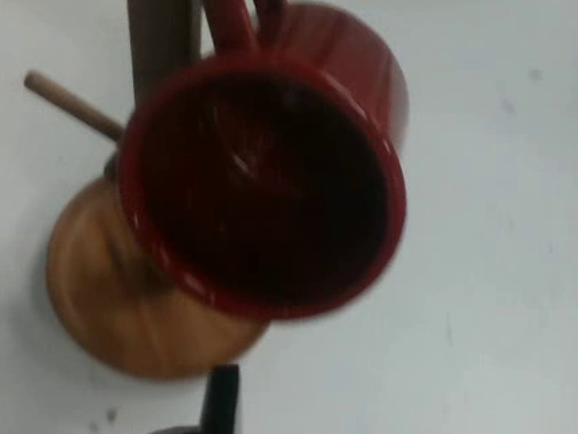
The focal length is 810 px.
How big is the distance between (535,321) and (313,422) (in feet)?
0.551

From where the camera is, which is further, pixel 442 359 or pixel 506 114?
pixel 506 114

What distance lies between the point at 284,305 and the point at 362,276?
1.31 inches

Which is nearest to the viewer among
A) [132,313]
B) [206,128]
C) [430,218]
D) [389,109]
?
[389,109]

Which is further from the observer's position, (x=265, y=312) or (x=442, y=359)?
(x=442, y=359)

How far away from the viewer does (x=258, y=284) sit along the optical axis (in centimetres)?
31.2

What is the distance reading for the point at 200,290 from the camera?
11.68 inches

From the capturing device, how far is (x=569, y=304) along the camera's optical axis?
55.5cm

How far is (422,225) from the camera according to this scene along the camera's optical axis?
0.568m

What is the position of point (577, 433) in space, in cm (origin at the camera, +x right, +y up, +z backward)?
(18.1, -13.7, -51.4)

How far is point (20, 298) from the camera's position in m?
0.505

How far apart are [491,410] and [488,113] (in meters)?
0.230

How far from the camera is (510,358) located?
53.1 cm

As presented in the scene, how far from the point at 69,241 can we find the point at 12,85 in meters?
0.139

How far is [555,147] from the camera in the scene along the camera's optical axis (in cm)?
61.5

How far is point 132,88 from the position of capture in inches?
23.24

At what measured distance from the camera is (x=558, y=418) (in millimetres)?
516

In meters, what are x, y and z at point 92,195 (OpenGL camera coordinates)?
(-0.128, 0.014, -0.527)

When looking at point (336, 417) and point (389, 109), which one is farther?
point (336, 417)

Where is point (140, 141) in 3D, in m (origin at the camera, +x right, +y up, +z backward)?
(-0.051, 0.026, -0.278)

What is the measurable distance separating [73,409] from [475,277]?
0.902 ft

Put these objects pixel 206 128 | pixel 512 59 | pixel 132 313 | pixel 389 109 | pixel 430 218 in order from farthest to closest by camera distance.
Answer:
1. pixel 512 59
2. pixel 430 218
3. pixel 132 313
4. pixel 206 128
5. pixel 389 109

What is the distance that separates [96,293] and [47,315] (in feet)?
0.111
